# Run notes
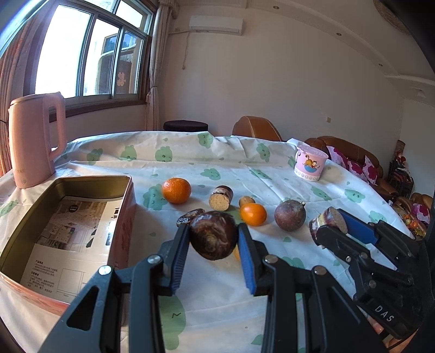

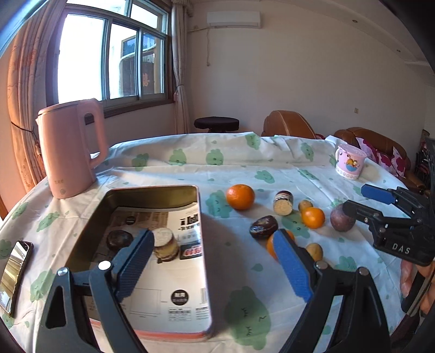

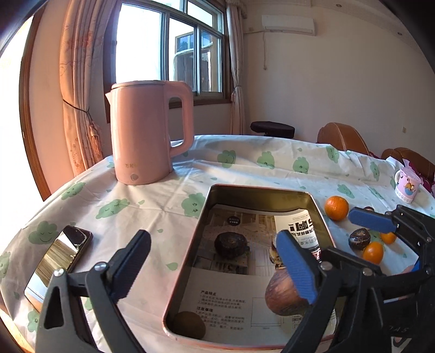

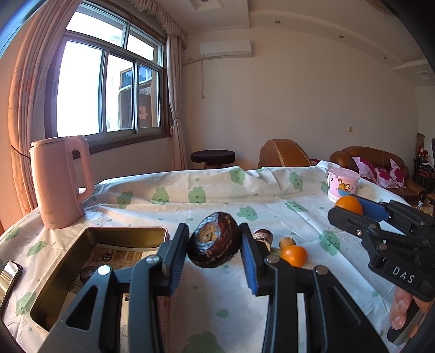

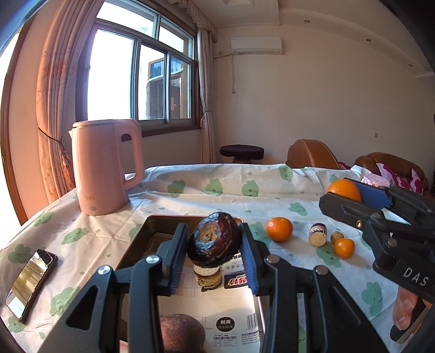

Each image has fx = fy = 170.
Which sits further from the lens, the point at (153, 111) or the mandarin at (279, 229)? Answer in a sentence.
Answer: That's the point at (153, 111).
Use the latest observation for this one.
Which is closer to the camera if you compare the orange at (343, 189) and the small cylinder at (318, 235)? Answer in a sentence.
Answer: I'd say the orange.
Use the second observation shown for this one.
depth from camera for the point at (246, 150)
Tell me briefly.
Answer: Looks like 42.4 cm.
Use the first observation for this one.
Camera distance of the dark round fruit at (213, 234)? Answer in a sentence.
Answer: The camera is 10.8 cm from the dark round fruit at (213, 234).
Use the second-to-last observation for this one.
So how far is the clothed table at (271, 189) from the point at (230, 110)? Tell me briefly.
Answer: approx 223.6 cm
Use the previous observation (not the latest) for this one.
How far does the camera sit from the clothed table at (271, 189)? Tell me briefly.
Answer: 42.0 cm, roughly.
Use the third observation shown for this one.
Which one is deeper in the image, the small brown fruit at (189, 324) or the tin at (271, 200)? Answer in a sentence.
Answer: The tin is further.
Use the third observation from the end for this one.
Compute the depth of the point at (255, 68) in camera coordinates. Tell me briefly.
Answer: Roughly 200.0 cm from the viewpoint.
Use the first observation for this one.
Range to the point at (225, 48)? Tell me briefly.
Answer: Estimated at 184.8 cm.
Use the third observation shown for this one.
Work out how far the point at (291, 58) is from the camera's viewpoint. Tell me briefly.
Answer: Close to 167.0 cm.
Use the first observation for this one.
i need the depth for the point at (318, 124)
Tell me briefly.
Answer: Roughly 226.3 cm from the viewpoint.
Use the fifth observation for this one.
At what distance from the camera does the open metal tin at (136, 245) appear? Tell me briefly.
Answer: 19.7 cm.
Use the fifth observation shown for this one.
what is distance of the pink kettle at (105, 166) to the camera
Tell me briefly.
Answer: Roughly 30.8 cm.
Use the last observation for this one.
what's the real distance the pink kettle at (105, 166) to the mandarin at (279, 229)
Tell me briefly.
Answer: ~36.6 cm
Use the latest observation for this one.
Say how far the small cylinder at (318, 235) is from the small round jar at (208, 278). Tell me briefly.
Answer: About 18.7 cm.
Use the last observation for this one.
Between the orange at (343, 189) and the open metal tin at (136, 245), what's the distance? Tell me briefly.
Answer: 24.0 cm or so.
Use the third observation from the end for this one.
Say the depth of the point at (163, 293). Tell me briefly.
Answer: Looks like 13.8 cm.
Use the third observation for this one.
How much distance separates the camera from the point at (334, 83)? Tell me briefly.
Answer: Looks like 153.5 cm.
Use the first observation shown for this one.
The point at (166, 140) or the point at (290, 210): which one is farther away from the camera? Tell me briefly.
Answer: Probably the point at (166, 140).
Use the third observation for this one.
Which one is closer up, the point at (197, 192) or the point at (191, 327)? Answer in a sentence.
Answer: The nearer one is the point at (191, 327).
